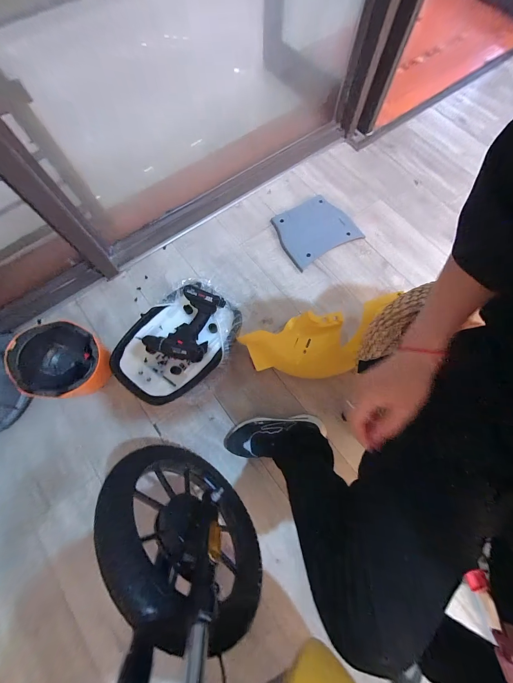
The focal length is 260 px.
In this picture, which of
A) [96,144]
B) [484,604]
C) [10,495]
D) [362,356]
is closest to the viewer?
[362,356]

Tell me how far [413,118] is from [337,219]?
0.713 metres

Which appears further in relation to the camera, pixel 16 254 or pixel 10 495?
pixel 16 254

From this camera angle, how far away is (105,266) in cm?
90.4

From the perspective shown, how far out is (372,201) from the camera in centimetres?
107.6

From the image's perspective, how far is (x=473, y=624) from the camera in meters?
0.631

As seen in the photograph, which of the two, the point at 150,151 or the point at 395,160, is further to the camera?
the point at 150,151

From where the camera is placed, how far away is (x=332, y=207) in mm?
1045

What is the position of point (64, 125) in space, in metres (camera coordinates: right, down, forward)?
(-0.981, -1.102, 1.329)

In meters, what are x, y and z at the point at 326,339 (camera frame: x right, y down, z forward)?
(0.194, -0.006, 0.725)

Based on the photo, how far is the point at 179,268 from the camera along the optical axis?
0.943 metres

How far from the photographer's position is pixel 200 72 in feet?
4.329

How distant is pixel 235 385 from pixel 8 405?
2.058ft

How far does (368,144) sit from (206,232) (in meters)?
0.862

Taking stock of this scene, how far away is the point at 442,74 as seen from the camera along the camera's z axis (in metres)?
1.414

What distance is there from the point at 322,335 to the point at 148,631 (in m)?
0.645

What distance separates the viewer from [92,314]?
90.1 cm

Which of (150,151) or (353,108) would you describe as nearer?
(353,108)

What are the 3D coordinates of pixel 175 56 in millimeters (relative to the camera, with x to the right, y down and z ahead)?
(-387, -1361, 1243)

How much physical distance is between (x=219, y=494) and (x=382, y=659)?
0.327 metres

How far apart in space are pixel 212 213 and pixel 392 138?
35.95 inches

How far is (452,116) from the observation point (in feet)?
3.948

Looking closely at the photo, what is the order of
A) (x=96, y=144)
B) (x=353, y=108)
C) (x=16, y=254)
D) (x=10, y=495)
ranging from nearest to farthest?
(x=10, y=495) < (x=16, y=254) < (x=353, y=108) < (x=96, y=144)
